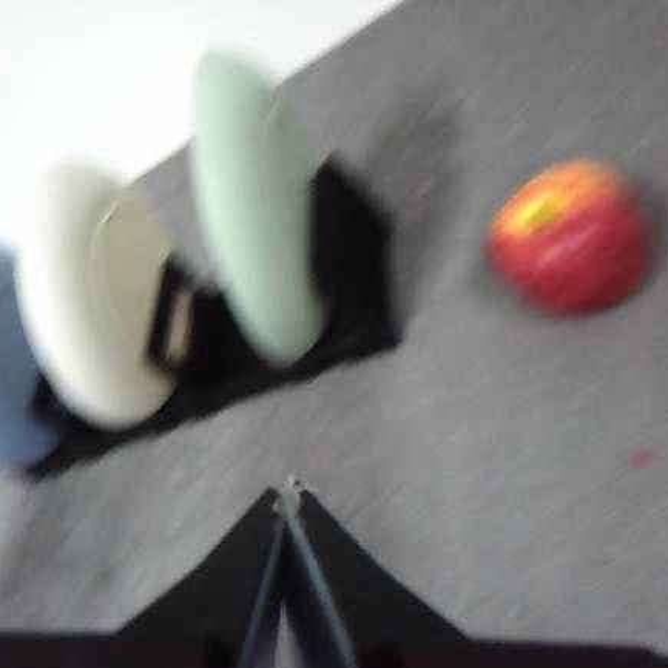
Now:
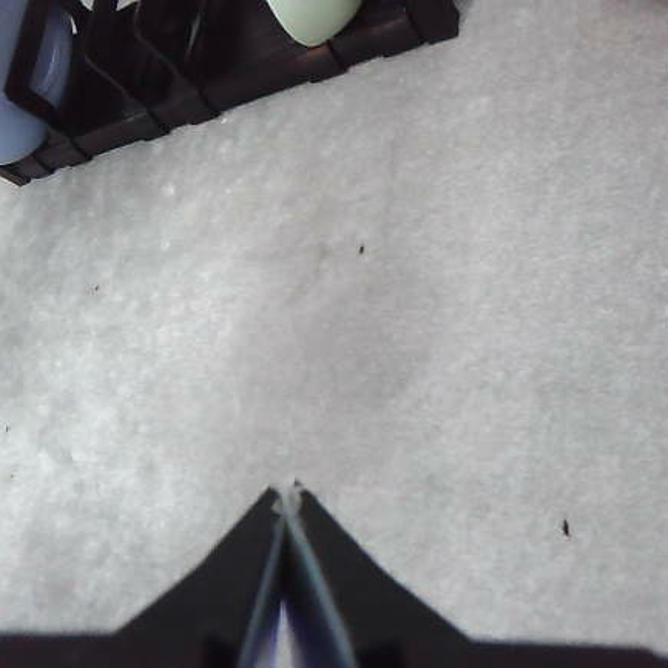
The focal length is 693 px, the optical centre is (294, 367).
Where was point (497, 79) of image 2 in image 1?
[439, 376]
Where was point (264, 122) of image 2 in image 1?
[256, 416]
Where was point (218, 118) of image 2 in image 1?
[216, 414]
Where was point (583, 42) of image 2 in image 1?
[499, 347]
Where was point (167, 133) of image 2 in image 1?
[172, 429]
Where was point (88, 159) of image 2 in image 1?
[101, 454]
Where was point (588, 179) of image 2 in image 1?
[523, 448]
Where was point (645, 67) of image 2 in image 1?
[548, 363]
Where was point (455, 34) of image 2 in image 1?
[402, 344]
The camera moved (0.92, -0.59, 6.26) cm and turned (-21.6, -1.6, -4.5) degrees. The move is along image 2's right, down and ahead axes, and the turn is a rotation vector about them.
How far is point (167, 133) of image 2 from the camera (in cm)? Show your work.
In image 1: (172, 429)
Lens distortion: small
Without the rotation = (172, 429) rotated by (21.6, 1.6, 4.5) degrees = (193, 153)
Disparity in x = 193 - 167 = 26 px
Pixels from centre = 193 - 294 = -101 px
Depth = (focal length · move right - pixels from centre · move ahead) / disparity = (693 · 0.92 - (-101) · 6.26) / 26 = (637.56 - (-632.26)) / 26 = 1269.82 / 26 = 48.8 cm
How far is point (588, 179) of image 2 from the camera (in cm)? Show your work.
In image 1: (523, 448)
Lens distortion: small
Without the rotation = (523, 448) rotated by (21.6, 1.6, 4.5) degrees = (554, 202)
Disparity in x = 554 - 588 = -34 px
Pixels from centre = 554 - 294 = 260 px
Depth = (focal length · move right - pixels from centre · move ahead) / disparity = (693 · 0.92 - 260 · 6.26) / (-34) = (637.56 - 1627.6) / (-34) = -990.04 / (-34) = 29.1 cm
